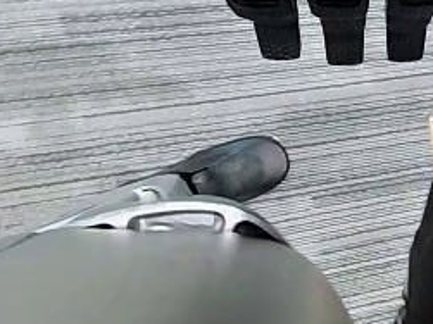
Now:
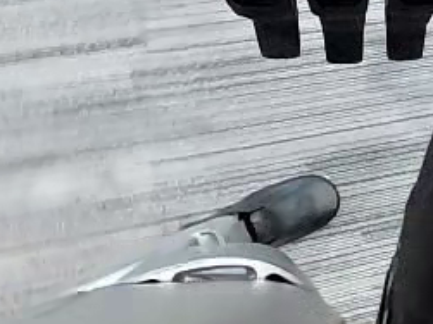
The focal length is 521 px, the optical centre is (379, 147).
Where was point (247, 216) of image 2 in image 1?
[189, 176]
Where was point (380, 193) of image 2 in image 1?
[332, 157]
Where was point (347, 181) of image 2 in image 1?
[298, 144]
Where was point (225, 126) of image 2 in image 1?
[167, 81]
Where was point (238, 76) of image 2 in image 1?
[183, 27]
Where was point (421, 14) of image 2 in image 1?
on the gripper
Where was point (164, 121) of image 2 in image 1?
[100, 72]
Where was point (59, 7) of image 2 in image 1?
out of view
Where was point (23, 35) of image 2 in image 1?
out of view
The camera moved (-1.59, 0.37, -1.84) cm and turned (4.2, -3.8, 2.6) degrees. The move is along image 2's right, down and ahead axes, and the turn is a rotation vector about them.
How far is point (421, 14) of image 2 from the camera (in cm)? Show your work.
Match in image 1: it moves with the camera, so can't triangulate
Depth by eye ≈ 15.2 cm
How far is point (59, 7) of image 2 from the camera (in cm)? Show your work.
Match in image 1: out of view, so can't triangulate
Depth by eye ≈ 56.6 cm
